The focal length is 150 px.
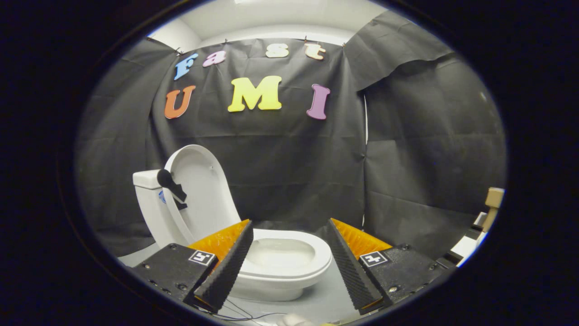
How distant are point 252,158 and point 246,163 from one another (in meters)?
0.059

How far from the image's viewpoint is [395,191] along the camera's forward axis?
64.0 cm

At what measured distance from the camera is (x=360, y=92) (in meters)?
0.864

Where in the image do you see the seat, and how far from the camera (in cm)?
(316,260), 38.6 cm

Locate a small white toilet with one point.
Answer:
(289, 267)

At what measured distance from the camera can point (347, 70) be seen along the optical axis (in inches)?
35.17

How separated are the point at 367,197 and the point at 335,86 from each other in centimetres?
99.6

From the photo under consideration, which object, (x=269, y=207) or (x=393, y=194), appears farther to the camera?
(x=269, y=207)

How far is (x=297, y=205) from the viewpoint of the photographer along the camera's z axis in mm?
1117

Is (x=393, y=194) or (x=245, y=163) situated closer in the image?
(x=393, y=194)

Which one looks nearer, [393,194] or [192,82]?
[393,194]

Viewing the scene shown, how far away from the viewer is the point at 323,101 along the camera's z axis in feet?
3.204

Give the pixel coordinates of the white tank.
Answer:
(151, 203)

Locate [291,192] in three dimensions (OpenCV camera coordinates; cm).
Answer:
(-1.9, 23.6, 109.6)

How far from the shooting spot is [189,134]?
3.003ft

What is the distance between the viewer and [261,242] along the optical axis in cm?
49.4

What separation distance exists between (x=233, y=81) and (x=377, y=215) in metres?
1.521

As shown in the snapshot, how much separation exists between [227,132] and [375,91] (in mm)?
1091

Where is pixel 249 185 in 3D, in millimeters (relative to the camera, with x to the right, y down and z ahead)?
(-334, 174, 1051)

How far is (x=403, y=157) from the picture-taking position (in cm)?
59.6

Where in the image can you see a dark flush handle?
(171, 183)
